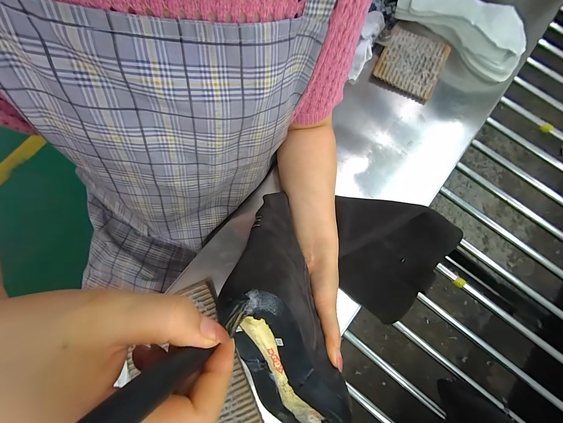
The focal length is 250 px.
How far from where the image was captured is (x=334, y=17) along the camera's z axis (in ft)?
0.664

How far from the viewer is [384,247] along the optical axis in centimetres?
39.0

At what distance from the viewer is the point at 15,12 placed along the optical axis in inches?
5.72

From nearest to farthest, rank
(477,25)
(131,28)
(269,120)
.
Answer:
1. (131,28)
2. (269,120)
3. (477,25)

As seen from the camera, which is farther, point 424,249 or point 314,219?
point 424,249

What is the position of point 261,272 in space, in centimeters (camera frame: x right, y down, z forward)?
(-1.7, 5.1, 20.7)

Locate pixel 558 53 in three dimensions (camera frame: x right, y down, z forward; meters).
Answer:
(0.628, -0.357, 0.559)

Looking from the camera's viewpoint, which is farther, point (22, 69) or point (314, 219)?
point (314, 219)

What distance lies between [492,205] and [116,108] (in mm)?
845

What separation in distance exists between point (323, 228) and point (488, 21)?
0.466 m

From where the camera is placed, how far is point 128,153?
229 mm

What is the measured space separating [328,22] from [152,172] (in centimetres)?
21.3

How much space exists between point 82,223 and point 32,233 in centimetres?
7.5

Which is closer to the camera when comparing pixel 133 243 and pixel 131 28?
pixel 131 28

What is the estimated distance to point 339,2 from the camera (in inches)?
7.65

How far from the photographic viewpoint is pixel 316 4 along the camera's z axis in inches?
7.58

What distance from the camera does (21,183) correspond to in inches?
15.47

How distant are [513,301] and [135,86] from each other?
844 millimetres

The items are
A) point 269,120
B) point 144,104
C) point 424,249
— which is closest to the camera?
point 144,104

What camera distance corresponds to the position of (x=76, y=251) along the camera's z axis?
43.8cm

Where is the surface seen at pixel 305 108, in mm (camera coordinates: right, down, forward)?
(31, -130, 312)

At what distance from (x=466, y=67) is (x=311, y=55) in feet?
1.404

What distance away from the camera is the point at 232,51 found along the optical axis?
19.1 cm
